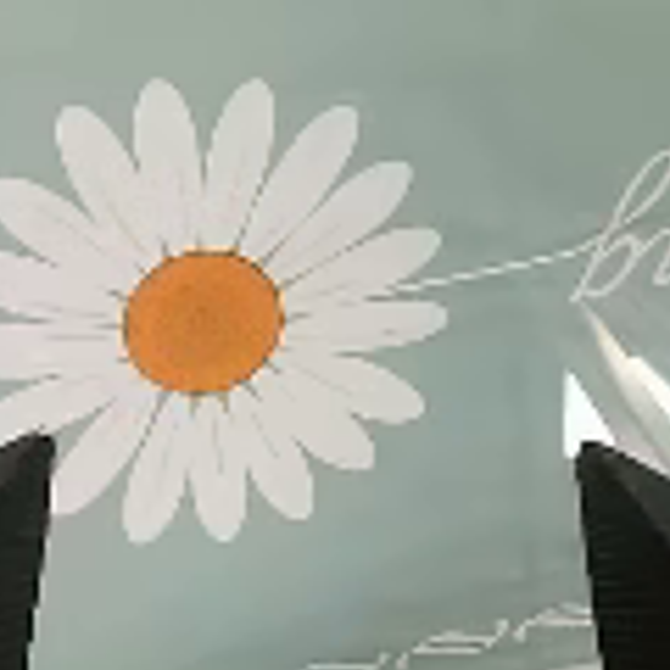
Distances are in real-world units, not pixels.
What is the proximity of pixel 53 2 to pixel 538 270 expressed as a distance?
0.133 meters

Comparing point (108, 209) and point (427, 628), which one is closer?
point (108, 209)

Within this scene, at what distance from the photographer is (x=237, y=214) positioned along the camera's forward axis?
1.003 feet

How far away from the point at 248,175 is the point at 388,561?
11.4cm

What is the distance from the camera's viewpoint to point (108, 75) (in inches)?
11.26

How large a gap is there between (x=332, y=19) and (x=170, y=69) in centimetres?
3.7

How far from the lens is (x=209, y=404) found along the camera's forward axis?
32.4 centimetres

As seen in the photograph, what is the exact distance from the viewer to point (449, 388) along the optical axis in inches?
13.33

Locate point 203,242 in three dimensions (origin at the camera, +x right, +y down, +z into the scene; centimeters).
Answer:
(-3.0, -2.1, 30.7)

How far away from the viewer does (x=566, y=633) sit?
382 mm

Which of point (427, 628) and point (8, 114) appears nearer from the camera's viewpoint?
point (8, 114)

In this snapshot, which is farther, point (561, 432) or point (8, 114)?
point (561, 432)

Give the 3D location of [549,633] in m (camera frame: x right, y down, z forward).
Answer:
(0.060, 0.084, 0.380)

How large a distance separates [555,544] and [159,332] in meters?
0.128

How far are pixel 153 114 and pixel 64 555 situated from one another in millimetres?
113

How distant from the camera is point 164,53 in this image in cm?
28.7

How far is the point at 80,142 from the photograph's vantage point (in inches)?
11.42

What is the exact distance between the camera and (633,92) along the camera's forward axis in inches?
12.48

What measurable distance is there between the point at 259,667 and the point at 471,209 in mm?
135

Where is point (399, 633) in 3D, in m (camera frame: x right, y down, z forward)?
(0.017, 0.081, 0.366)

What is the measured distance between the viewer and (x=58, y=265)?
30.0 centimetres
